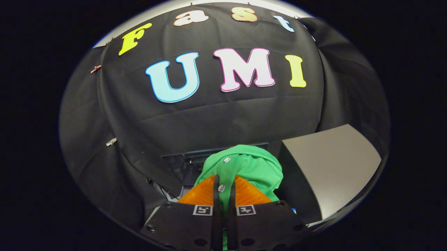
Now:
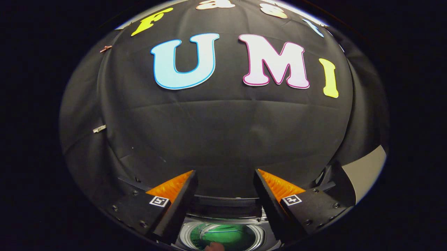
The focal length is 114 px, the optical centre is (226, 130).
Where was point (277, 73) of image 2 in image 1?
[246, 78]
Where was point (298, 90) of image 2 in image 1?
[265, 88]
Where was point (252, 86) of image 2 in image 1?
[228, 92]
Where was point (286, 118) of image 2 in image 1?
[258, 111]
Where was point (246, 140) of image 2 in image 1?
[231, 131]
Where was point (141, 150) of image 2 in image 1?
[151, 152]
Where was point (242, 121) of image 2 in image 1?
[225, 117]
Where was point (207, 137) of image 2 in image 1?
[202, 133]
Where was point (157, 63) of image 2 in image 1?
[154, 83]
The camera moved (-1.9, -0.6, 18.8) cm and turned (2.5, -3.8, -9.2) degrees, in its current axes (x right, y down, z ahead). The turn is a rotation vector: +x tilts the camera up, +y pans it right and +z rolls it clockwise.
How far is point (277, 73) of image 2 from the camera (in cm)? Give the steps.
In image 1: (246, 78)
Lens distortion: too large to triangulate
Depth ≈ 40.3 cm
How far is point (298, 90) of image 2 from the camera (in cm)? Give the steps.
In image 1: (265, 88)
Lens distortion: too large to triangulate
Depth ≈ 43.6 cm
